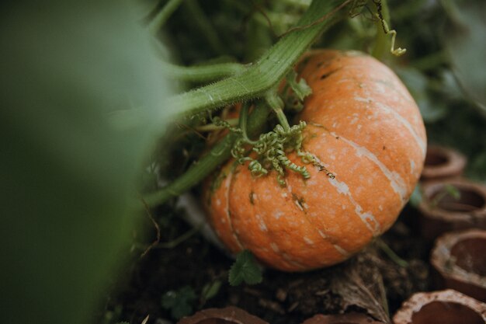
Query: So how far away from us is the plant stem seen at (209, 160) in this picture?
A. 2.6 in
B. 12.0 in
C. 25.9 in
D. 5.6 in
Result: C
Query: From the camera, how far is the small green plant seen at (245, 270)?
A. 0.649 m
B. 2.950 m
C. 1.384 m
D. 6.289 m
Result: A
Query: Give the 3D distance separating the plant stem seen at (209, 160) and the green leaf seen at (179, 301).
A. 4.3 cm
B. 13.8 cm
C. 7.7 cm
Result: B
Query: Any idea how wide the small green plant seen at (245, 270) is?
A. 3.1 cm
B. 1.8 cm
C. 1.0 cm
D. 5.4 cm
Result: A
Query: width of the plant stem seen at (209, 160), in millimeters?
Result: 16 mm
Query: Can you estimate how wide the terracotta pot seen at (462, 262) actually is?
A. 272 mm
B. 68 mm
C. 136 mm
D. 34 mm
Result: B
